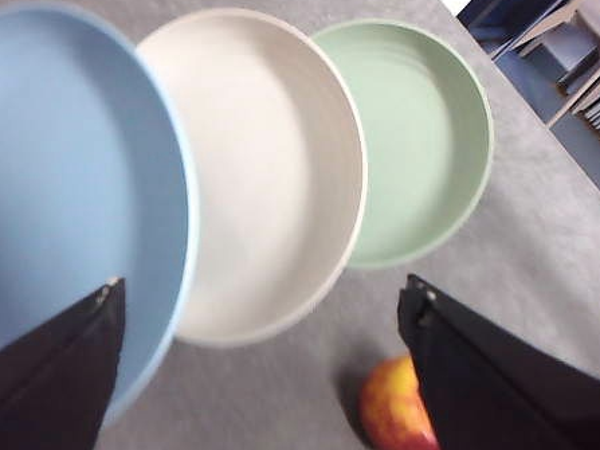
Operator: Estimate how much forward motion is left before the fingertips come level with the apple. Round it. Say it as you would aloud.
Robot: Twenty centimetres.
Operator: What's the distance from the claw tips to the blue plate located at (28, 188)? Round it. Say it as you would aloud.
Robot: Twenty-two centimetres.
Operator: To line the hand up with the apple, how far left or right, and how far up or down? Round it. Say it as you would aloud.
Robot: Nine centimetres to the right, then twenty-one centimetres down.
